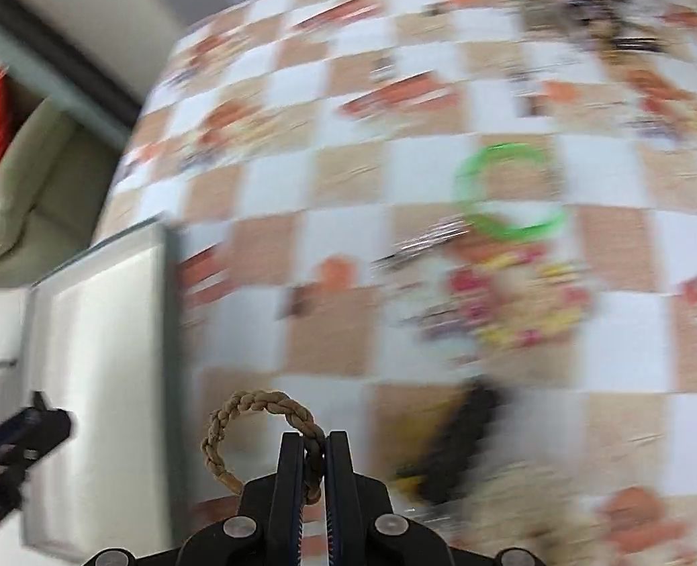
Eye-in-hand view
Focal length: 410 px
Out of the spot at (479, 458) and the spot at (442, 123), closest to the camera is the spot at (479, 458).
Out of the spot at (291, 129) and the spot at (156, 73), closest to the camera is the spot at (291, 129).
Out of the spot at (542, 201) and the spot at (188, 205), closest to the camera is the spot at (542, 201).
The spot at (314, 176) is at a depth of 33.5 cm.
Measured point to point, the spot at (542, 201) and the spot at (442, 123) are 10.5 cm apart.
